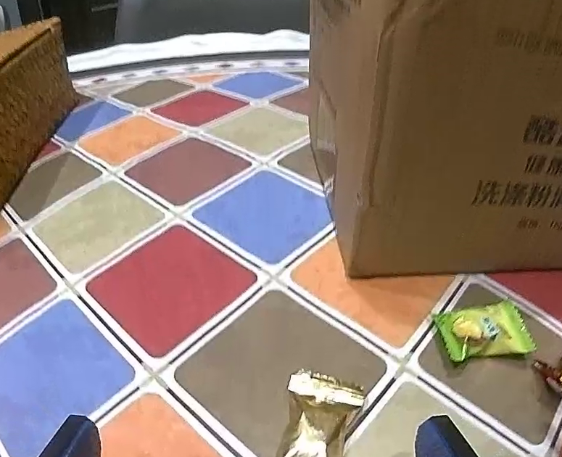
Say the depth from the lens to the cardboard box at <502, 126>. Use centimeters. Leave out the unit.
16.0
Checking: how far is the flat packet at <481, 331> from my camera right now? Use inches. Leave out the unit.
6.8
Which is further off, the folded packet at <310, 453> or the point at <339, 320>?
point at <339, 320>
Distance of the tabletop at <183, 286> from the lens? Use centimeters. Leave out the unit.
21.2
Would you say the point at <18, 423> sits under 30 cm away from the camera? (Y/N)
Y
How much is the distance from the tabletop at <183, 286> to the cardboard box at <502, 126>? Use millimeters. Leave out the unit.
162
